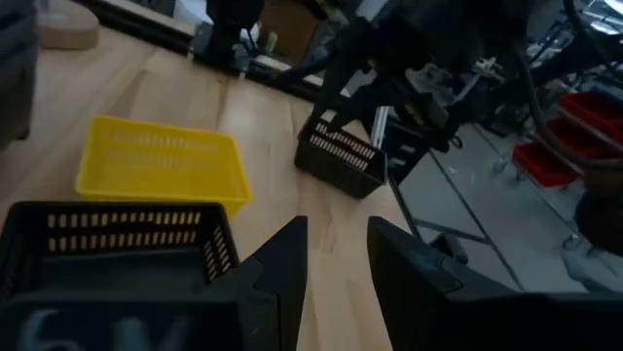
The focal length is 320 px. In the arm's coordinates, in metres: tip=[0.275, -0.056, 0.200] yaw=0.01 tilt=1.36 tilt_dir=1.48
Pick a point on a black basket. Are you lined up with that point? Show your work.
Black basket: pixel (336, 156)
Going straight down, the gripper lands: below the image
Gap right in the image ~ 0.090 m
Gap up in the image ~ 0.345 m
Image right, in the arm's axes = (cos(yaw), sin(yaw)) = (cos(0.01), sin(0.01)) = (1.000, 0.010)
Image up, in the arm's axes = (-sin(yaw), cos(yaw)) = (-0.010, 1.000)
Move = gap right * image right + gap up * image up = 0.090 * (1.000, 0.010) + 0.345 * (-0.010, 1.000) = (0.087, 0.346) m
Target = tip + move = (0.275, -0.056) + (0.087, 0.346) = (0.362, 0.290) m
Distance to move = sqrt(0.087**2 + 0.346**2) = 0.357 m
Lined up (within 0.02 m)? 0.357 >= 0.02, so no
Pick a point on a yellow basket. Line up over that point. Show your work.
Yellow basket: pixel (150, 162)
Going straight down, the gripper lands: below the image
Gap right in the image ~ -0.140 m
Gap up in the image ~ 0.239 m
Image right, in the arm's axes = (cos(yaw), sin(yaw)) = (cos(0.01), sin(0.01)) = (1.000, 0.010)
Image up, in the arm's axes = (-sin(yaw), cos(yaw)) = (-0.010, 1.000)
Move = gap right * image right + gap up * image up = -0.140 * (1.000, 0.010) + 0.239 * (-0.010, 1.000) = (-0.142, 0.238) m
Target = tip + move = (0.275, -0.056) + (-0.142, 0.238) = (0.133, 0.182) m
Distance to move = sqrt((-0.142)**2 + 0.238**2) = 0.277 m
Lined up to begin with (within 0.02 m)? 0.277 >= 0.02, so no
